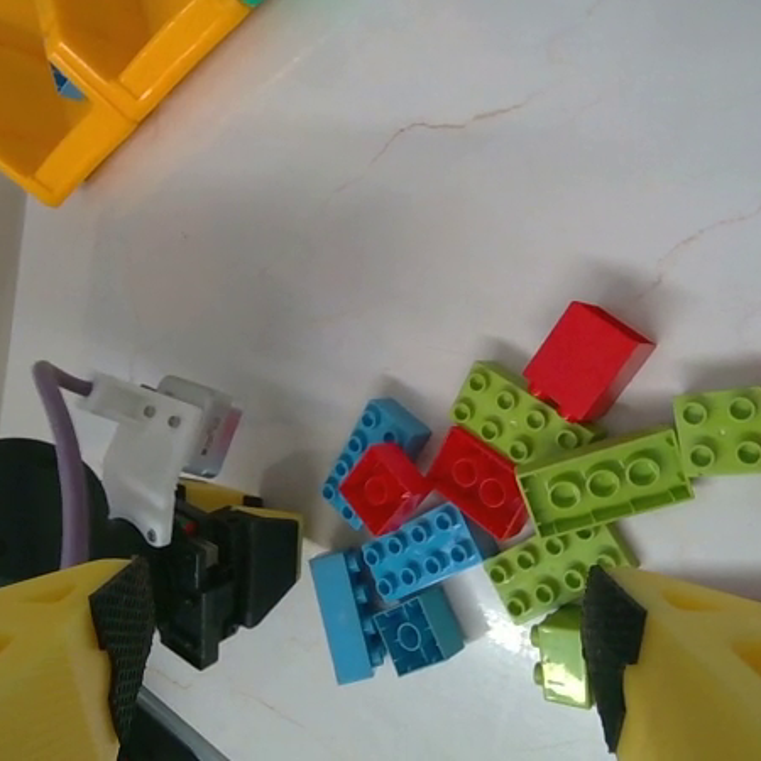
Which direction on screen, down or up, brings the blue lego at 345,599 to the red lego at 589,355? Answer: Up.
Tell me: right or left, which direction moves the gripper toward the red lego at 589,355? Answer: Right.
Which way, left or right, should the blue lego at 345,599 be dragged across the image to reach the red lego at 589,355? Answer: Right.
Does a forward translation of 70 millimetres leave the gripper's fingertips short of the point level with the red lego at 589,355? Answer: Yes.
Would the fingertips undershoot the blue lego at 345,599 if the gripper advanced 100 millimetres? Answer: Yes.
